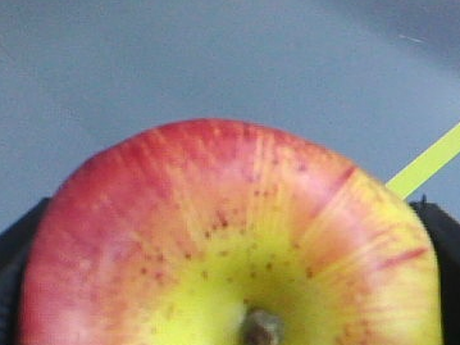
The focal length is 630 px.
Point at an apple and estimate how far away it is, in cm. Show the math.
Pixel: (222, 268)
Edges: (26, 267), (436, 267)
Size in the image = 436 - 26 = 410 px
Physical size ≈ 6.0 cm
Distance from the camera = focal length * physical size / size in the image = 630 * 6.0 / 410 = 9.2 cm
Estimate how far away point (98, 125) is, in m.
1.67
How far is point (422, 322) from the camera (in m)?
0.09
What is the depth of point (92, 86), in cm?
179.3
